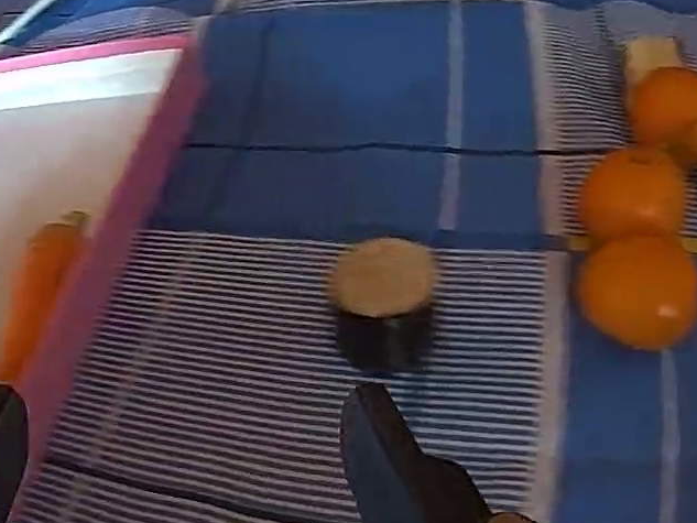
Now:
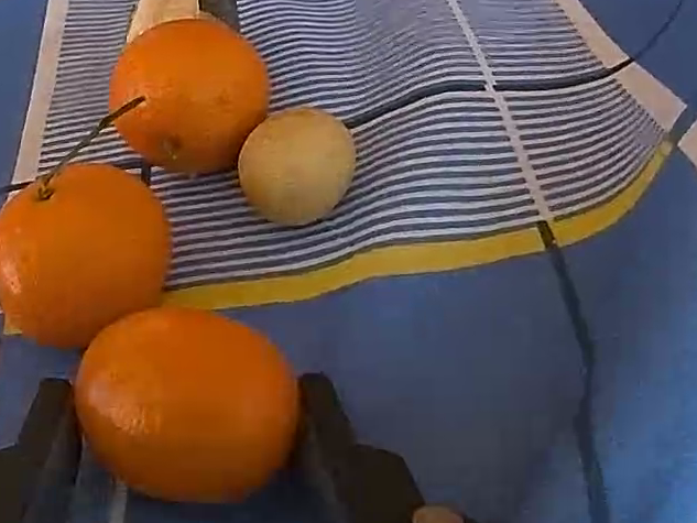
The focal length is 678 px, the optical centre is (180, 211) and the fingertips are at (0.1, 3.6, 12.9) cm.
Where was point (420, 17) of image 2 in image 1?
out of view
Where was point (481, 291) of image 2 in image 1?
out of view
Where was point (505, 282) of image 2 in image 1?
out of view
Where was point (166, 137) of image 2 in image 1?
[680, 144]
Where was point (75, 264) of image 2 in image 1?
[656, 212]
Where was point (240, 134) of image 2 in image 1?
out of view
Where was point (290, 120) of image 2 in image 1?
out of view
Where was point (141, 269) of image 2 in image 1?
[681, 217]
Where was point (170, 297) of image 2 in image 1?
[681, 241]
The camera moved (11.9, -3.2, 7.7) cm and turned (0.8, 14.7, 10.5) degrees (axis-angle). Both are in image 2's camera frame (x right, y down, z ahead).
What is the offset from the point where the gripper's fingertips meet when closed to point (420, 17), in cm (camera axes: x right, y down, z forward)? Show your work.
Same point in image 1: out of view, so can't triangulate
Estimated depth ≈ 18.7 cm
Right of the camera ≈ 7.1 cm
Down from the camera ≈ -5.8 cm
From the fingertips = (right, down, depth) - fingertips = (7.1, -5.8, 18.7) - (0.1, 3.6, 12.9) = (7.0, -9.4, 5.8) cm
Would the fingertips close on that exact spot? no
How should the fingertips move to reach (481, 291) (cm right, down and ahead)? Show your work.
Same point in image 1: out of view, so can't triangulate
Estimated depth ≈ 12.7 cm
Right of the camera ≈ 6.1 cm
Down from the camera ≈ 1.6 cm
From the fingertips = (right, down, depth) - fingertips = (6.1, 1.6, 12.7) - (0.1, 3.6, 12.9) = (6.0, -2.0, -0.2) cm
Would the fingertips close on that exact spot? no
